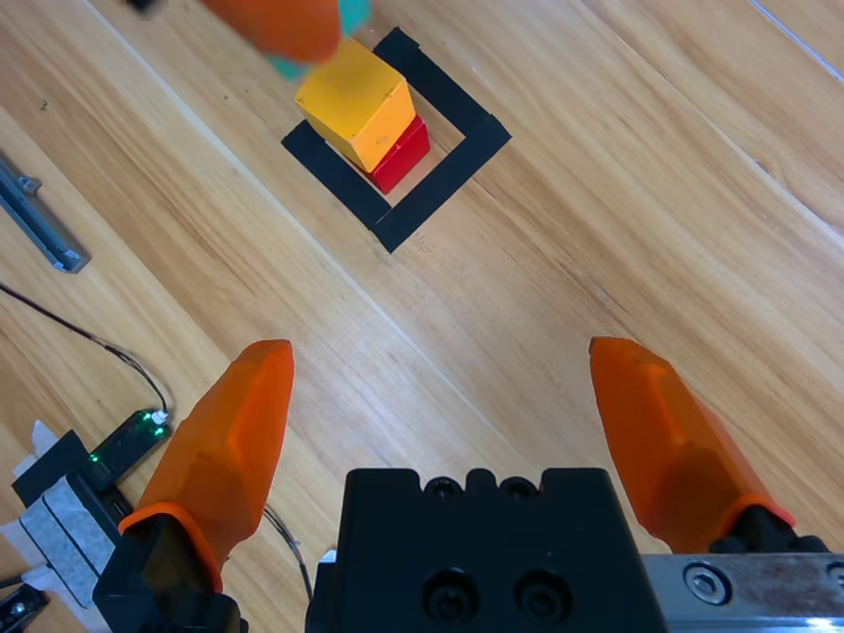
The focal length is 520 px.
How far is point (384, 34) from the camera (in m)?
0.323
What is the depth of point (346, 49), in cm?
24.1
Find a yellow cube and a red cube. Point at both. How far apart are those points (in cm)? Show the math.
Yellow cube: at (352, 98), depth ≈ 24.0 cm
Red cube: at (412, 145), depth ≈ 29.0 cm
Offset across the image ≈ 2.7 cm
Depth offset = 29.0 − 24.0 = 5.0 cm
Distance = √(offset across the image² + depth offset²) = √(2.7² + 5.0²) = 5.7 cm
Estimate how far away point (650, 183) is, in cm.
30.4
